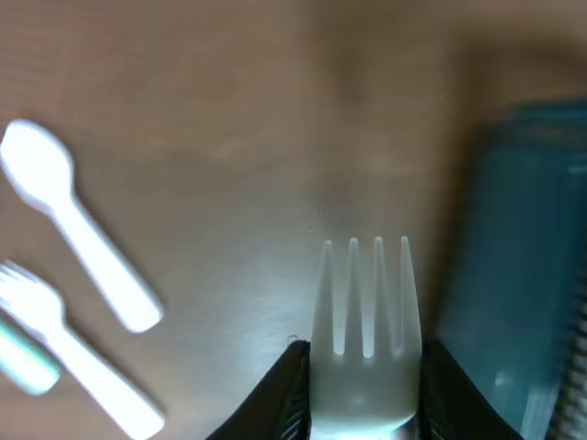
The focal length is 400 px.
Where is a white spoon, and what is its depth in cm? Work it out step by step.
Location: (34, 157)
Endpoints: (8, 123), (151, 326)
Size in pixels = √((151 - 8)² + (326 - 123)²) = 248 px
Actual size ≈ 17.4 cm
Distance = focal length × actual size / size in pixels = 400 × 17.4 / 248 = 28.1 cm
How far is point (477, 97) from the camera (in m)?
0.291
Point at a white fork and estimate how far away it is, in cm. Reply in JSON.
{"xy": [26, 297], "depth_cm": 28.6}
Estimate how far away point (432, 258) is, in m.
0.302
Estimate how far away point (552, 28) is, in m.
0.288
